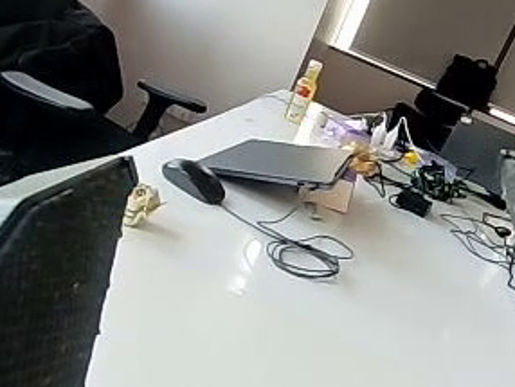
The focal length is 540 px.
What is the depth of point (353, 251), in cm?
83.7
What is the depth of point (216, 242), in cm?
67.1
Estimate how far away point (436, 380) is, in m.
0.58
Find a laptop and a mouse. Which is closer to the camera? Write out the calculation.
Laptop: at (269, 161), depth ≈ 95.4 cm
Mouse: at (188, 177), depth ≈ 78.1 cm
Depths: 78.1 < 95.4
Closer: mouse
